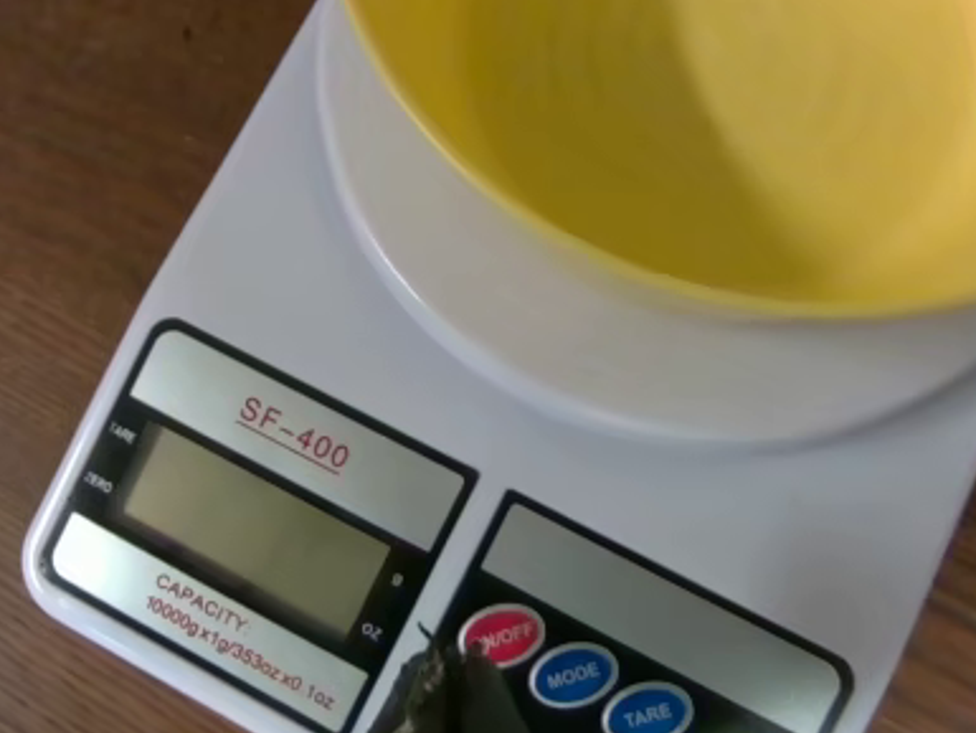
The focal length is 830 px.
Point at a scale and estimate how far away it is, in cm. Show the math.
Pixel: (424, 440)
Edges: (143, 305), (910, 625)
Size in pixels = sqrt((910 - 143)**2 + (625 - 305)**2) = 831 px
True size ~ 15.2 cm
Distance from the camera = focal length * true size / size in pixels = 830 * 15.2 / 831 = 15.2 cm
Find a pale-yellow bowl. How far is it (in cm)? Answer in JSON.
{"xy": [825, 130], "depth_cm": 13.8}
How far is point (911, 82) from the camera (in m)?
0.14
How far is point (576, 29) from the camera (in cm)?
14.2
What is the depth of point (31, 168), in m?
0.19
